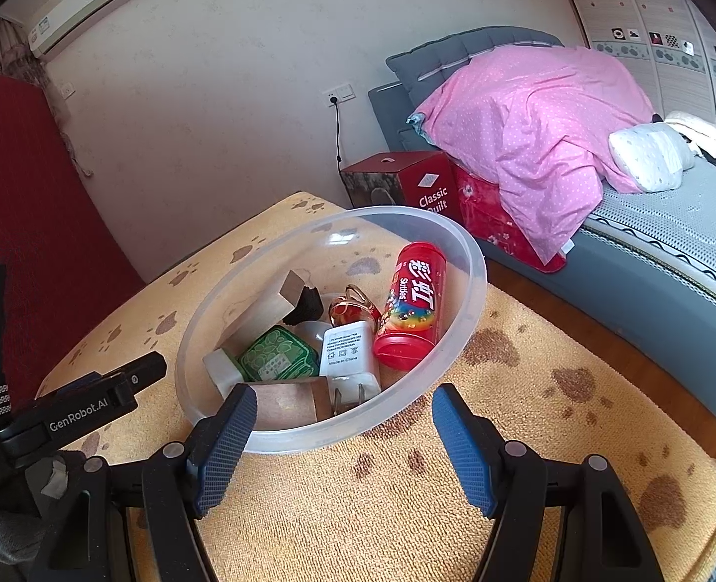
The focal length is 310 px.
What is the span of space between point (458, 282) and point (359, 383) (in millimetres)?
106

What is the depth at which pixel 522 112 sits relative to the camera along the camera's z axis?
0.76 metres

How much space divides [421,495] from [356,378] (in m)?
0.07

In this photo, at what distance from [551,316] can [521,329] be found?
1014mm

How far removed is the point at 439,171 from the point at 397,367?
1223mm

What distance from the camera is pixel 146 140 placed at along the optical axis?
1.12m

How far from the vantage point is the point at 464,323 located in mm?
136

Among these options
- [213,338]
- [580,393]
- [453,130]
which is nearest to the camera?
[580,393]

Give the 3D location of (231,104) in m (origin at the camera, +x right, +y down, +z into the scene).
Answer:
(-0.614, -0.940, 1.229)

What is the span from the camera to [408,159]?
123.7 centimetres

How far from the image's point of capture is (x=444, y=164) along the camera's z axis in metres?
1.21

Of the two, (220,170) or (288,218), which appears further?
(220,170)

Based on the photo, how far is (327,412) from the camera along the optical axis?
0.438 feet

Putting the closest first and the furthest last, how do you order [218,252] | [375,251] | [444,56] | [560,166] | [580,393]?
[580,393] → [375,251] → [218,252] → [560,166] → [444,56]

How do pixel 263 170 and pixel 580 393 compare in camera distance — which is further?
pixel 263 170

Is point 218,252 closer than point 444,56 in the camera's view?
Yes

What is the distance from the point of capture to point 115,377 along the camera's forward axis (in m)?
0.11

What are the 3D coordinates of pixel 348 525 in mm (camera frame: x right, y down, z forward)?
(-3, 103, 106)

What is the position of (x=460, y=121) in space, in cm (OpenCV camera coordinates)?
(42.1, -69.6, 106.7)

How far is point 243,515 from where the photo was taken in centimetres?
12.0

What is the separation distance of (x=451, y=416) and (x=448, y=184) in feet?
4.28

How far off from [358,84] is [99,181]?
1466mm

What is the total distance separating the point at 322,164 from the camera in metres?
1.53
